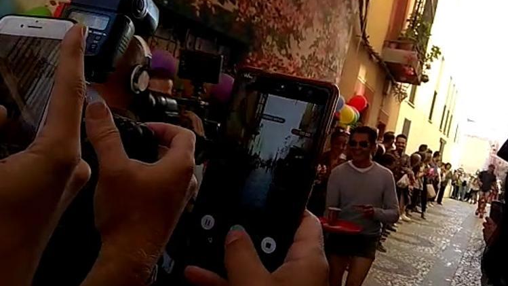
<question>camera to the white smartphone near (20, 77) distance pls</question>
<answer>0.62 metres</answer>
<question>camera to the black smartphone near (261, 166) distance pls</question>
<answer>0.68 metres</answer>
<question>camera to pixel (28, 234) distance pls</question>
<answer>0.56 metres</answer>
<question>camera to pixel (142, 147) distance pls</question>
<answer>0.64 metres</answer>
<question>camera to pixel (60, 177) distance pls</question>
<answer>0.57 metres</answer>
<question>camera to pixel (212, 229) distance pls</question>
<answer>0.67 metres</answer>
